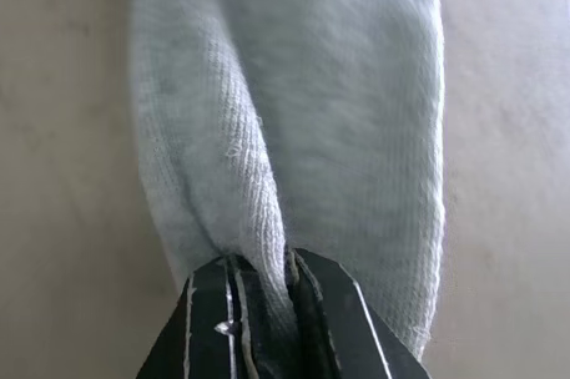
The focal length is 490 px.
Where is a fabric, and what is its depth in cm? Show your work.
Pixel: (288, 41)
Edge pixels: (137, 136), (440, 136)
Apparent span = 440 − 137 = 303 px
Actual span ≈ 6.5 cm
Depth = focal length × actual span / apparent span = 490 × 6.5 / 303 = 10.5 cm
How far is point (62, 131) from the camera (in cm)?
10.0
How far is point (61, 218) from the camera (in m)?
0.10
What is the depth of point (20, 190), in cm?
9.5
